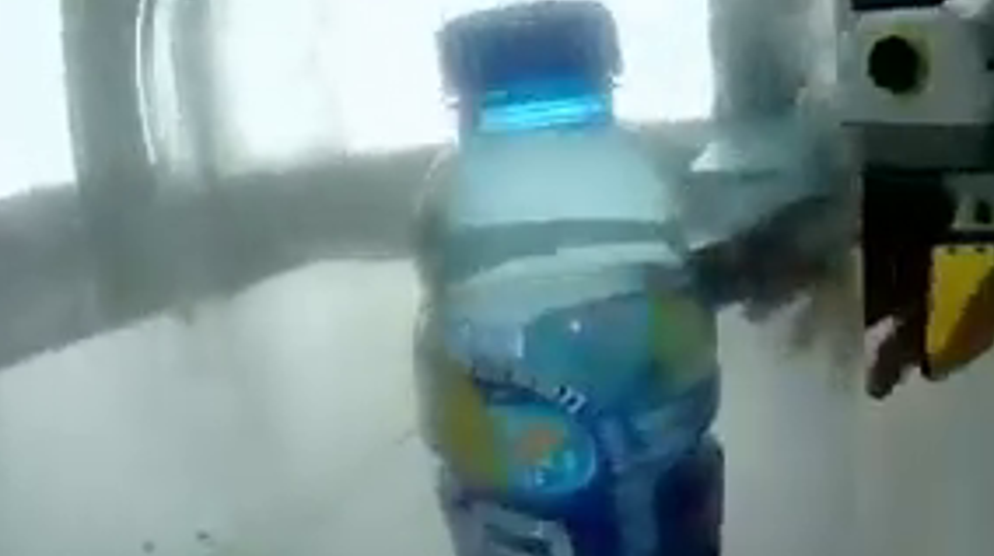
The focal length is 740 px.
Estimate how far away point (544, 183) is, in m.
0.14
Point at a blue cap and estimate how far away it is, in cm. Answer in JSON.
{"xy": [512, 47], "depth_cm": 14.1}
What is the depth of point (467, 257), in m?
0.14
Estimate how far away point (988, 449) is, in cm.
37.5
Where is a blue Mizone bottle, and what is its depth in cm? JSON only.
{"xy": [568, 365], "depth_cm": 14.1}
